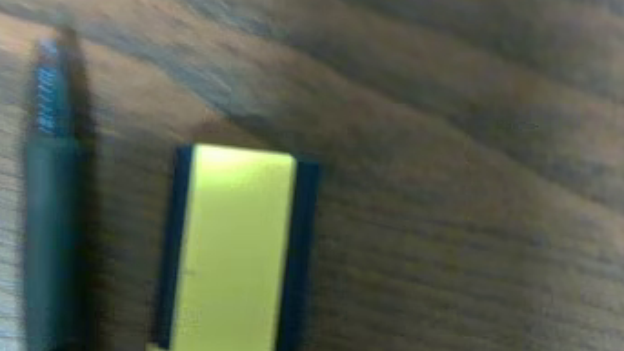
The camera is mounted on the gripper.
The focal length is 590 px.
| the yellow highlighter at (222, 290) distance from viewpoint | 0.088 metres |
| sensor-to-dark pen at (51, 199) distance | 0.093 metres |
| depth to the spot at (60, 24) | 0.104 metres |
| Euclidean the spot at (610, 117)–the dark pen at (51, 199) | 0.097 metres |
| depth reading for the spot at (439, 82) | 0.109 metres |
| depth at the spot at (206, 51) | 0.106 metres |
